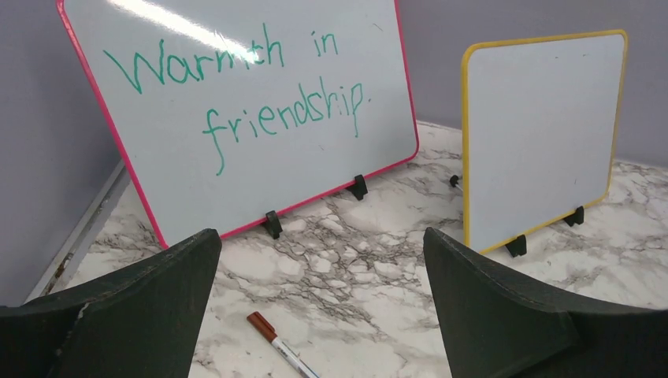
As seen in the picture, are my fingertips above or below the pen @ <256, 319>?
In the picture, the fingertips are above the pen @ <256, 319>.
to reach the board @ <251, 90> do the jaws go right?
no
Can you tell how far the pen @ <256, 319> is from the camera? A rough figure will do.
Its depth is about 0.39 m.
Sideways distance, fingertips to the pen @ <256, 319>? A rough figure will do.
From here, 0.09 m to the left.
